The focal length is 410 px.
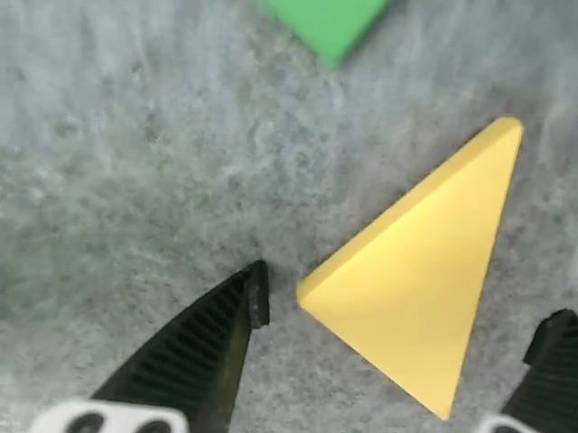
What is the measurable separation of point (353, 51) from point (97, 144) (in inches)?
2.55

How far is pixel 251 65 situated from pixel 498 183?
6.5cm

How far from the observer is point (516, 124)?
9.3 cm

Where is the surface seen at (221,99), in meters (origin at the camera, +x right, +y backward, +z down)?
(-0.018, -0.096, -0.028)

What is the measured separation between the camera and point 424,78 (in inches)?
3.73

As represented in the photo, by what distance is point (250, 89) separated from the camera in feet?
0.311

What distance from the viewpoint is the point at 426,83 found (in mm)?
95

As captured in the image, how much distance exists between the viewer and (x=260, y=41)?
90 mm

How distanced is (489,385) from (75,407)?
134 mm

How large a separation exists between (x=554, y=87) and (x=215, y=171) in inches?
3.31

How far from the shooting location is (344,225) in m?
0.112

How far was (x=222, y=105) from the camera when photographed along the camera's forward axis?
96 millimetres

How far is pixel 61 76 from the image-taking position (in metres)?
0.092

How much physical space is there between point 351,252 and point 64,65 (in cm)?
8.1

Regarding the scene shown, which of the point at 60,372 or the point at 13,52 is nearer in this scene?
the point at 13,52

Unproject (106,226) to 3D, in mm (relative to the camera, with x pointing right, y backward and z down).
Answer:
(-51, -109, 3)

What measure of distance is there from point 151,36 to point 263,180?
0.041m

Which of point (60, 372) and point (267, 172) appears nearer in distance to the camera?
point (267, 172)

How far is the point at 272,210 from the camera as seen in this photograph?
0.110 m

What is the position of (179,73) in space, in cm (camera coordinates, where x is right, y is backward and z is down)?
(-2.7, -9.3, -3.3)

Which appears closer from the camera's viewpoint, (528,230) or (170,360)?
(170,360)
